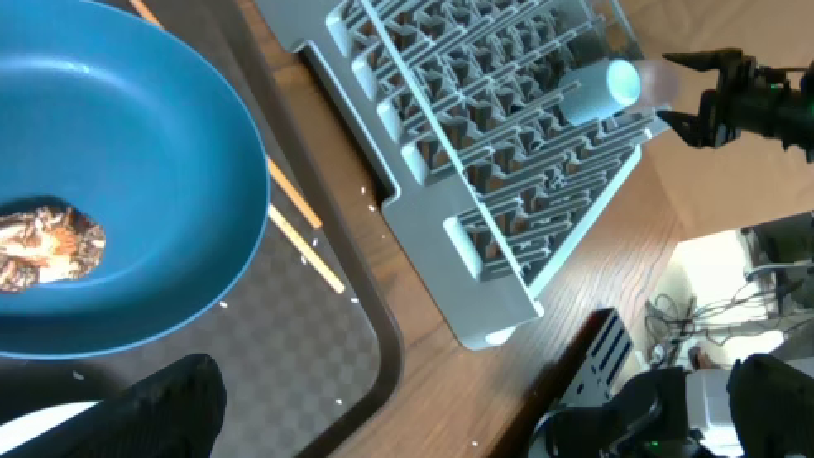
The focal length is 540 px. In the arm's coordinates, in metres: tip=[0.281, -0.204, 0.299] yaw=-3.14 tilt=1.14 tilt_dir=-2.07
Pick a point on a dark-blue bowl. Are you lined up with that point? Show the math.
Dark-blue bowl: at (100, 123)
Going straight down, the gripper lands at: (71, 429)
Gap right in the image ≈ -0.038 m, after correcting for the viewing angle (in raw pixels, the point is right of the landing spot)
Gap up in the image ≈ 0.174 m
Image right, in the arm's axes = (cos(yaw), sin(yaw)) = (cos(-3.14), sin(-3.14)) = (-1.000, -0.002)
Image up, in the arm's axes = (-sin(yaw), cos(yaw)) = (0.002, -1.000)
Move = gap right × image right + gap up × image up = -0.038 × (-1.000, -0.002) + 0.174 × (0.002, -1.000) = (0.038, -0.174) m
Target = tip + move = (0.281, -0.204) + (0.038, -0.174) = (0.319, -0.378) m
Distance to move = √(0.038² + (-0.174)²) = 0.178 m
Lined up (within 0.02 m)? 0.178 ≥ 0.02, so no
